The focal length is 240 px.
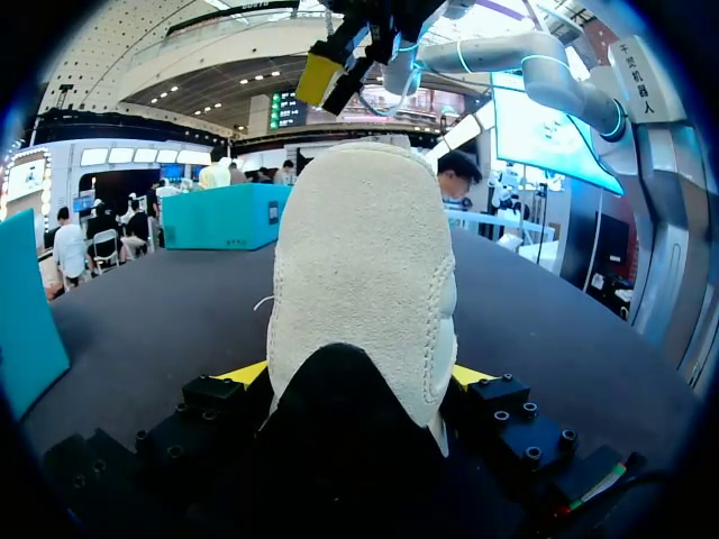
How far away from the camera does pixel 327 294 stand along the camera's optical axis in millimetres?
68

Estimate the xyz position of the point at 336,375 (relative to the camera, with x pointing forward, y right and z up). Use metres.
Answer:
(0.061, -0.006, -0.027)

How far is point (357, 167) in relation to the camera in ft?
0.23

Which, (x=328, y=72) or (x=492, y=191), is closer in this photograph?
(x=328, y=72)

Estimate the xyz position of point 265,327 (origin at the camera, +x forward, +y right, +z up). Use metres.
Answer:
(0.195, -0.081, -0.046)

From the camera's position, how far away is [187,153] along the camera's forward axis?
5.03m

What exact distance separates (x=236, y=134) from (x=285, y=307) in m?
8.36

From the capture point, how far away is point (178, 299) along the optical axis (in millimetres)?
227

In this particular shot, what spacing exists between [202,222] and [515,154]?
1.54 m

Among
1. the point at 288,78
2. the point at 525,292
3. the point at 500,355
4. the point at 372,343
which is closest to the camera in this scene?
the point at 372,343

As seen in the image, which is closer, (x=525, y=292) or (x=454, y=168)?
(x=525, y=292)

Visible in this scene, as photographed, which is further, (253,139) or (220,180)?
(253,139)

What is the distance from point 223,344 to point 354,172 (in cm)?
16.7

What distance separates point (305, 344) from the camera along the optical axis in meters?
0.07

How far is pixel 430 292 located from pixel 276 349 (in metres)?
0.05

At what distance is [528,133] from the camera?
0.96m

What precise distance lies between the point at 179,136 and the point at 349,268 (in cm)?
801.2

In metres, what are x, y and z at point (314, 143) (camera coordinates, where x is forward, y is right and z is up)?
(6.083, -1.265, 3.844)

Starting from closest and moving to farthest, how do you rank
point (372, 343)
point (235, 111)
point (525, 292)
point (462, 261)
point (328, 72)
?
1. point (372, 343)
2. point (328, 72)
3. point (525, 292)
4. point (462, 261)
5. point (235, 111)

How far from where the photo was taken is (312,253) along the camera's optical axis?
7.0cm

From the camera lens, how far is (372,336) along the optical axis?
0.07m

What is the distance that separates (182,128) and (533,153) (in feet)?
26.49

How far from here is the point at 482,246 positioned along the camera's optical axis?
60.9 centimetres
